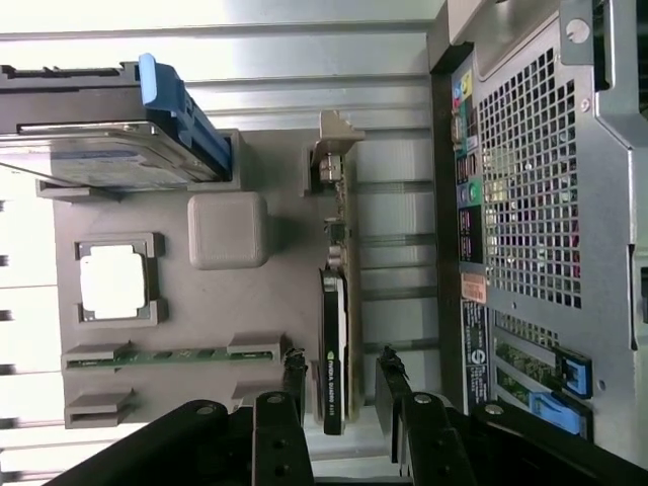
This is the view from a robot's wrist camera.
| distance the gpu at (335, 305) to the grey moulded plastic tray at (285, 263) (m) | 0.085 |
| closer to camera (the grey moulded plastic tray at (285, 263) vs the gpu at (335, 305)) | gpu |
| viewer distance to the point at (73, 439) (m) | 0.295 |
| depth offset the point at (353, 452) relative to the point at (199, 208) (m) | 0.151 |
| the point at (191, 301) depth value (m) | 0.287 |
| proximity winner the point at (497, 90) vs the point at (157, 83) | point at (157, 83) |
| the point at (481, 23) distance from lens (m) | 0.221 |
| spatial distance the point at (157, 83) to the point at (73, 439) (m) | 0.290 |
